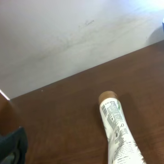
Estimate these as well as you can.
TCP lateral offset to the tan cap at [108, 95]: 1.7 cm right.
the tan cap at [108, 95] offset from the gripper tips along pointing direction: 21.1 cm.
